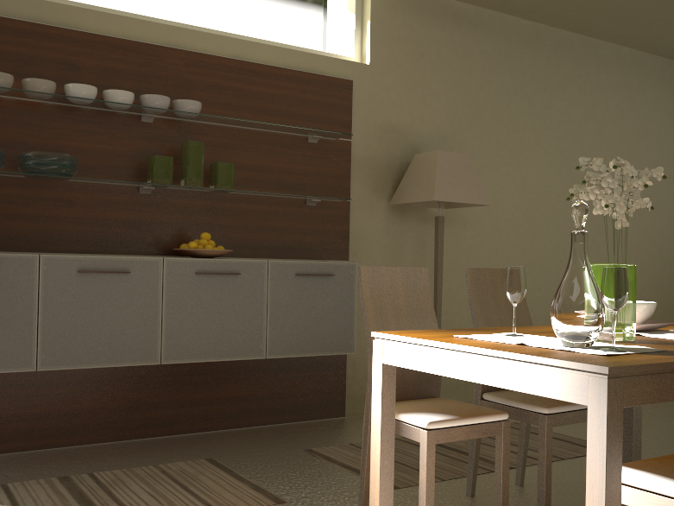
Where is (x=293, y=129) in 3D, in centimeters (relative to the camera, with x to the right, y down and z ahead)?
(-26, -75, 469)

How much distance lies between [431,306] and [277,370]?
1.83 metres

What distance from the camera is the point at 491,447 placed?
4.29 m

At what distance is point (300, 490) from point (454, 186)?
234 cm

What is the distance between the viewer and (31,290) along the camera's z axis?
3.76 m

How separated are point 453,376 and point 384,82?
3.43 meters

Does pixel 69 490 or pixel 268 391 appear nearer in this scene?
pixel 69 490

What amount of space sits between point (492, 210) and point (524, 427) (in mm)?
2601

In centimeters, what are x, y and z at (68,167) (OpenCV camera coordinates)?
(-135, -43, 391)

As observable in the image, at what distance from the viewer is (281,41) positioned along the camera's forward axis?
16.5 feet

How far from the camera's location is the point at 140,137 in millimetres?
4384

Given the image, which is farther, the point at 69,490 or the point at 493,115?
the point at 493,115

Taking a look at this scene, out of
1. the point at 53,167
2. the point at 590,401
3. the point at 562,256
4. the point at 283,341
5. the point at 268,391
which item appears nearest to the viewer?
the point at 590,401

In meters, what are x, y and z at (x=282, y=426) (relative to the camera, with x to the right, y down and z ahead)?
(-0.34, 1.08, 4.78)

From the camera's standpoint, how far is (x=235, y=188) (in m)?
4.69

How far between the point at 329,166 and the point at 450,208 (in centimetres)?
100

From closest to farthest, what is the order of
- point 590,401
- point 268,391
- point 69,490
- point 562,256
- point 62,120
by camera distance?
point 590,401 → point 69,490 → point 62,120 → point 268,391 → point 562,256

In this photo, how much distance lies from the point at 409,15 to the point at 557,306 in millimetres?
3742

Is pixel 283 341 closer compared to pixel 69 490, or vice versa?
pixel 69 490

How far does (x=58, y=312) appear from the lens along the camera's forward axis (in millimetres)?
3821

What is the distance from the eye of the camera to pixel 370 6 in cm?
526

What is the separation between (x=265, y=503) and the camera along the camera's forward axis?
3.24 metres

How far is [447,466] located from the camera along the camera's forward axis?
152 inches
